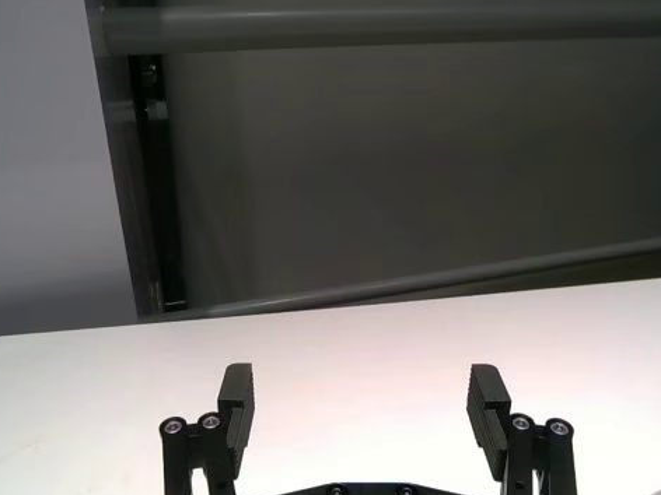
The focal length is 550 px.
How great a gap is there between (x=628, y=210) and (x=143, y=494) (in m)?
1.042

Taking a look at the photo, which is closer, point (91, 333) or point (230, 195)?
point (91, 333)

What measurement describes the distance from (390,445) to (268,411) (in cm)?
7.7

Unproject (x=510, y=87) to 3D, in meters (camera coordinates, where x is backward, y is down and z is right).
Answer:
(-0.894, -0.265, 0.297)

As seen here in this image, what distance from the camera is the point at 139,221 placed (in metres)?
0.668

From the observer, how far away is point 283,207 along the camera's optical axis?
86.8 cm

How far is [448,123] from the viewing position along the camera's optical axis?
2.911ft

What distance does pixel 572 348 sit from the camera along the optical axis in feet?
1.287

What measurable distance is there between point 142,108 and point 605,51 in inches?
30.10

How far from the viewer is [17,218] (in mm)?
443

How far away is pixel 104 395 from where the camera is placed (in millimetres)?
353

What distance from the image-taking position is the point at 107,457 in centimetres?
30.1

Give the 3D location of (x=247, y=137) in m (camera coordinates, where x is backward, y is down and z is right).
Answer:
(-0.816, -0.165, -0.124)

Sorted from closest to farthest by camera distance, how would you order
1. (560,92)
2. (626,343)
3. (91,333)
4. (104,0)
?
(626,343) < (91,333) < (104,0) < (560,92)

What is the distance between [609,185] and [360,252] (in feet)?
1.628

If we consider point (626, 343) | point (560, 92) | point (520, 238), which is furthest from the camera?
point (520, 238)

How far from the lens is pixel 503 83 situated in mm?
887

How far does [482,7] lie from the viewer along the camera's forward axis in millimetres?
636

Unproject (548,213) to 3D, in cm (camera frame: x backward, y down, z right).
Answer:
(-100.3, -6.3, 40.0)

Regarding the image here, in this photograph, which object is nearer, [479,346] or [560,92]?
[479,346]

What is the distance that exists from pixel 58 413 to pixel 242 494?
0.456ft

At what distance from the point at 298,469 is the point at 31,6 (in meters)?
0.369

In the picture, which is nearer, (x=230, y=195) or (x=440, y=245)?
(x=230, y=195)
